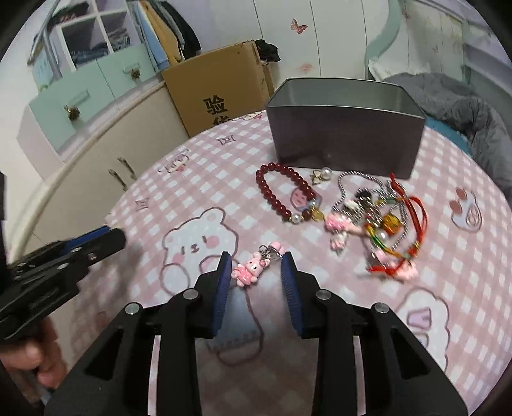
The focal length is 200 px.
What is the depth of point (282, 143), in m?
0.181
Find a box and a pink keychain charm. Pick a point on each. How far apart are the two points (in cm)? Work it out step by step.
Box: pixel (365, 126), depth ≈ 13.3 cm
Pink keychain charm: pixel (246, 273), depth ≈ 12.9 cm
Offset in the image plane ≈ 14.6 cm
Depth offset = 13.3 - 12.9 = 0.4 cm
Total distance = √(offset in the image plane² + depth offset²) = √(14.6² + 0.4²) = 14.6 cm
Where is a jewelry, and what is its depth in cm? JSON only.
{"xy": [312, 212], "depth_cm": 15.5}
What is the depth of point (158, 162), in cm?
28.6
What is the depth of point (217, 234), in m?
0.168
